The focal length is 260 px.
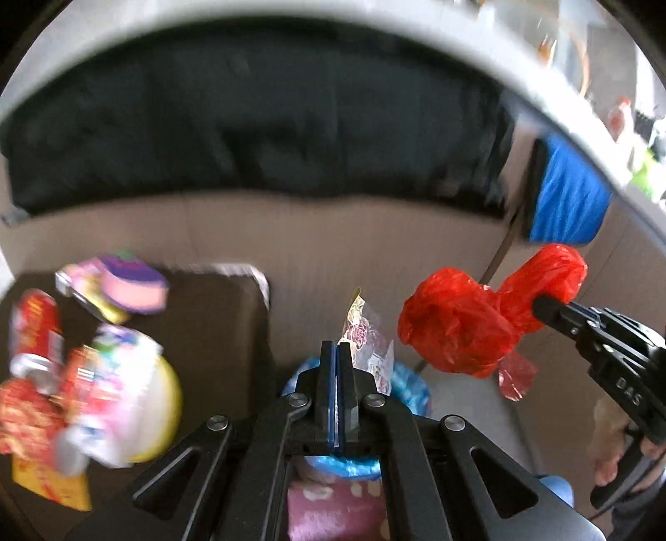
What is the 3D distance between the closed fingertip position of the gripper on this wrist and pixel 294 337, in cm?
30.5

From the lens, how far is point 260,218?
0.864 ft

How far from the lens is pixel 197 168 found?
185 mm

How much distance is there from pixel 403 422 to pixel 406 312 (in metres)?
0.117

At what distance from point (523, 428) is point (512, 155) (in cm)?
93.8

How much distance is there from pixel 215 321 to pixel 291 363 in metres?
0.270

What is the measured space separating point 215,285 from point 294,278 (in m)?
0.104

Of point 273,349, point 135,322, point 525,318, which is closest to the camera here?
point 525,318

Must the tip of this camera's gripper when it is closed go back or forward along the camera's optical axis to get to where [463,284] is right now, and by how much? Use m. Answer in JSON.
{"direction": "forward", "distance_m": 0.026}

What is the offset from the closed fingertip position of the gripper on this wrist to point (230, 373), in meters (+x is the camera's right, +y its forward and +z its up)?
(-0.091, 0.074, -0.046)

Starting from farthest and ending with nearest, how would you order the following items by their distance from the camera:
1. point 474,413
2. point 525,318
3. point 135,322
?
1. point 474,413
2. point 135,322
3. point 525,318

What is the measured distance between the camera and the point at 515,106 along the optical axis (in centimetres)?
18.4

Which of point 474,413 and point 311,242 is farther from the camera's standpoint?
point 474,413

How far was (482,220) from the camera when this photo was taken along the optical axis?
308 millimetres

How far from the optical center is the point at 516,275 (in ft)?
0.422

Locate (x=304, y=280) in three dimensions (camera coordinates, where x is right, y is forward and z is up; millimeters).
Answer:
(-38, 338, 3)

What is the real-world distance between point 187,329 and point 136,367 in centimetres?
8.2

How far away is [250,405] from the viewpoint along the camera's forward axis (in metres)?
0.204

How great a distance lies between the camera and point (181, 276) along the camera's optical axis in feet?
0.891

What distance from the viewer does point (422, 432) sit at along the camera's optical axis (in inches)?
2.64

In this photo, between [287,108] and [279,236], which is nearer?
[287,108]

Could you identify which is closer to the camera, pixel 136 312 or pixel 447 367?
pixel 447 367

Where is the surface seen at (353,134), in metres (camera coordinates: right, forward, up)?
(0.017, 0.199, 0.130)

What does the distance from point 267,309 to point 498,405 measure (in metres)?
0.897

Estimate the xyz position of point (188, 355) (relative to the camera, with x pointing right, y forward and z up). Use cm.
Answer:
(-13.6, 20.6, -6.8)

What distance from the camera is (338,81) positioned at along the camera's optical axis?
164mm

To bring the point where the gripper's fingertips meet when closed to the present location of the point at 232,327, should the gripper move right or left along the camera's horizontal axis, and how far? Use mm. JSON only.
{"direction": "left", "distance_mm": 101}
